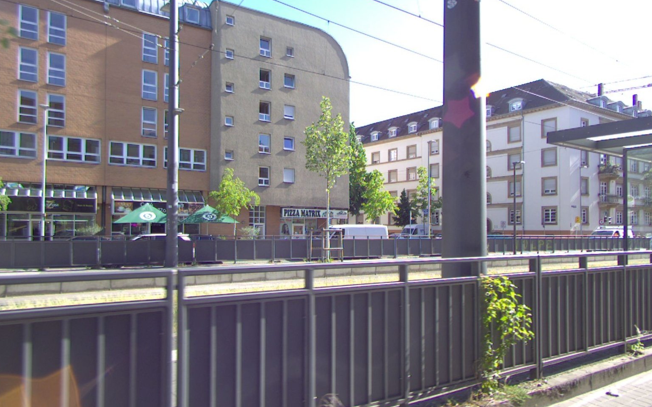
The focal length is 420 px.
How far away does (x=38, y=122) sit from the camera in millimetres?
27726

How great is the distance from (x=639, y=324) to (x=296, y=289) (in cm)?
674

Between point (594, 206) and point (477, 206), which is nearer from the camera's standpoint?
point (477, 206)

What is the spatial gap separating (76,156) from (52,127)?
7.55 ft

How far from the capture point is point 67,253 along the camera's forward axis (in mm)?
11822

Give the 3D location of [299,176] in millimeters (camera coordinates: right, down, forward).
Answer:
(-2410, -2318, 37784)

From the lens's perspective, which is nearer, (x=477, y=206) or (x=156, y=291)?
(x=477, y=206)

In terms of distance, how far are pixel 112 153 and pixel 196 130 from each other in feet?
21.6

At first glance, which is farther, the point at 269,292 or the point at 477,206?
the point at 269,292

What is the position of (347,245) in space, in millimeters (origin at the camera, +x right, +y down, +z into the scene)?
(860, 1627, 16840)

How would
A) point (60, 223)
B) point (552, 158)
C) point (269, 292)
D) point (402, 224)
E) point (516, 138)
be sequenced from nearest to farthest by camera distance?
point (269, 292) < point (60, 223) < point (552, 158) < point (516, 138) < point (402, 224)

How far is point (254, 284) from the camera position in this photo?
407 inches

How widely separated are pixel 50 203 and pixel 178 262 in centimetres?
2004

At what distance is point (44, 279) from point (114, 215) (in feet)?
78.8

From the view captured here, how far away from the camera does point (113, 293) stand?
8.76m

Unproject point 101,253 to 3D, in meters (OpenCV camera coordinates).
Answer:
(-6.80, 1.46, 12.31)

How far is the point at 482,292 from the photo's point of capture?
303 cm

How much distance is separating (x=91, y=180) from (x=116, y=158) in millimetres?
4126

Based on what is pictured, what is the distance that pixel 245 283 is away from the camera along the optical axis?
10.1 m

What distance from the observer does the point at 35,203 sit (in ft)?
88.5

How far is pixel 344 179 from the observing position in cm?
4046

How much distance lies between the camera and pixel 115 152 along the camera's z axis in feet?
99.8

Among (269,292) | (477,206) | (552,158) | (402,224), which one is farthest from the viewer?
(402,224)
